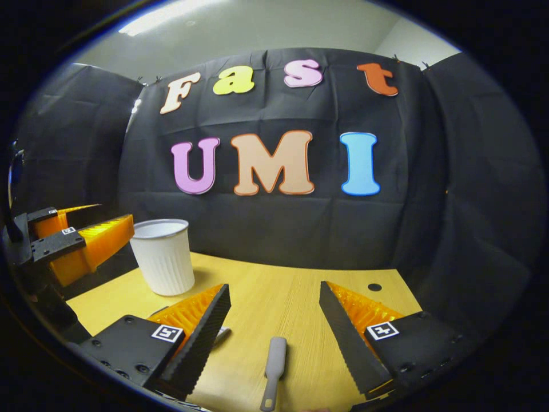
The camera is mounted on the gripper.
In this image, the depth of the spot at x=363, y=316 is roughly 0.079m.
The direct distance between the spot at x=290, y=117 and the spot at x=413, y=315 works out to 0.680m.
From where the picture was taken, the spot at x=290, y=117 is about 0.594m away.
